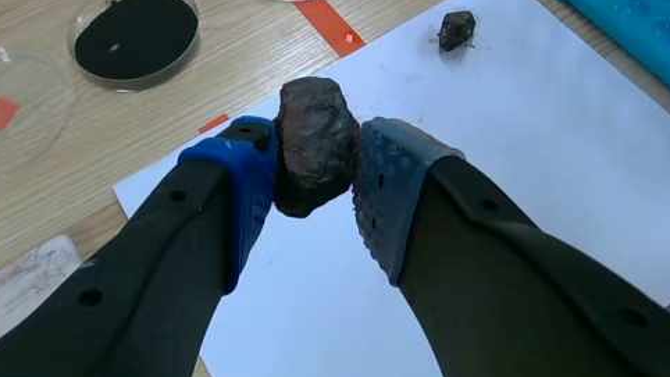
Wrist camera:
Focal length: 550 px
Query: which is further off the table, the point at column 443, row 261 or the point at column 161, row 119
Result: Of the point at column 443, row 261 and the point at column 161, row 119, the point at column 443, row 261 is higher.
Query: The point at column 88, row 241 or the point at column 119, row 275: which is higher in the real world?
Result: Of the point at column 88, row 241 and the point at column 119, row 275, the point at column 119, row 275 is higher.
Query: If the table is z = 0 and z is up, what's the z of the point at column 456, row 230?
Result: The point at column 456, row 230 is 18.4 cm above the table.
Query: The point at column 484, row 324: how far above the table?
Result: The point at column 484, row 324 is 18.4 cm above the table.
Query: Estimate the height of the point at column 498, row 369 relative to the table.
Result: Relative to the table, the height of the point at column 498, row 369 is 18.4 cm.
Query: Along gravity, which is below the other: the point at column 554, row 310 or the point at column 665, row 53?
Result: The one that's lower is the point at column 665, row 53.
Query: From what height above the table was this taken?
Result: The camera is 28.6 cm above the table.
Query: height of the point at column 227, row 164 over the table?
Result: Relative to the table, the height of the point at column 227, row 164 is 18.0 cm.
